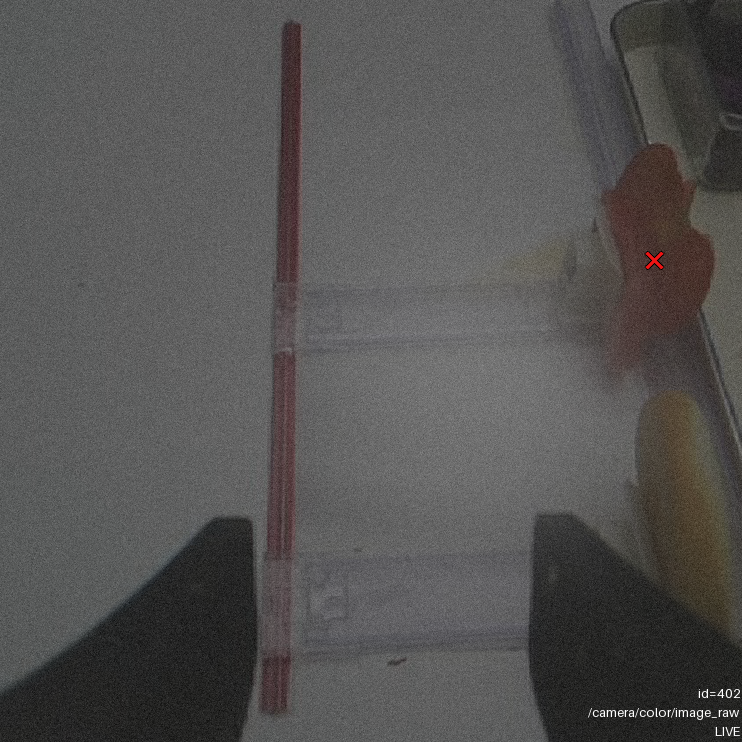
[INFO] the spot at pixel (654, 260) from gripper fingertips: 28 centimetres
